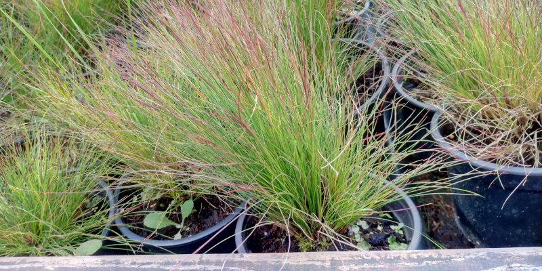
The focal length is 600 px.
What's the range from the camera to the black plastic pot near (399, 216)? (in mm) Tell me briefly. 622 millimeters or so.
In this picture, how far from the camera is the potted plant near (381, 238)? (in mm) Tell me briefly. About 610 millimeters from the camera.
the depth at the surface at (303, 203)? (in mm) Tell me briefly. Estimated at 576 millimeters.
distance camera the surface at (293, 151)
(in mm) Tell me briefly. 558 millimeters from the camera.
Compute the depth of the plastic pot rim near (403, 196) in camera coordinates. (in mm) Tell me briefly. Estimated at 597 millimeters.
